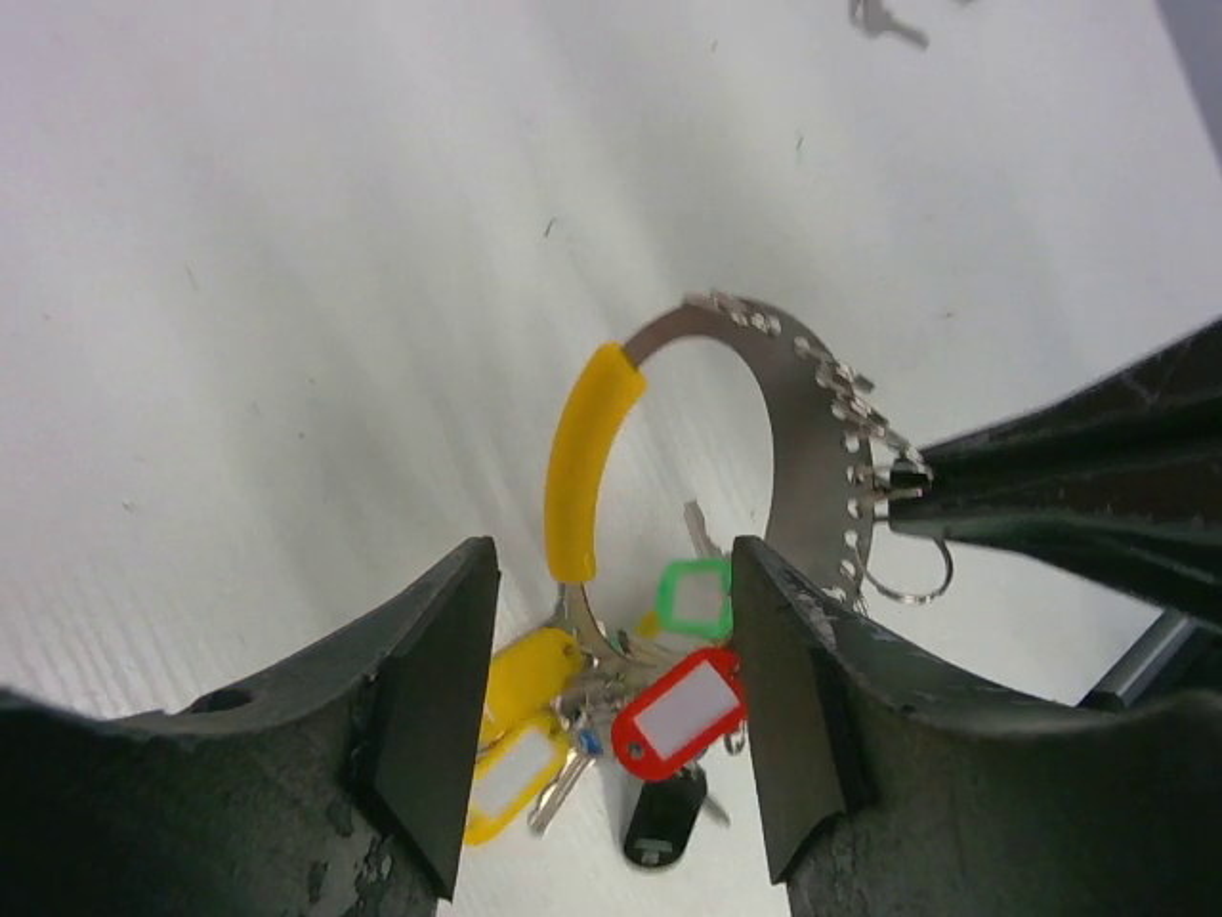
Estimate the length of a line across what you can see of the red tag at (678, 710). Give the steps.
Physical size: about 2.2 cm
Endpoints: (658, 683), (705, 745)
Apparent size = sqrt((705 - 658)^2 + (745 - 683)^2) = 78 px
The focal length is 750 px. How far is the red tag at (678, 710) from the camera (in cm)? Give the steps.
Distance from the camera = focal length * physical size / apparent size = 750 * 2.2 / 78 = 21.2 cm
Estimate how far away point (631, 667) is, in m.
0.248
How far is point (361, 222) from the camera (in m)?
0.249
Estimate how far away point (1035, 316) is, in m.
0.399
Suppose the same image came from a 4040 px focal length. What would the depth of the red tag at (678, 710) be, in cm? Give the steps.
Distance from the camera = focal length * physical size / apparent size = 4040 * 2.2 / 78 = 113.9 cm
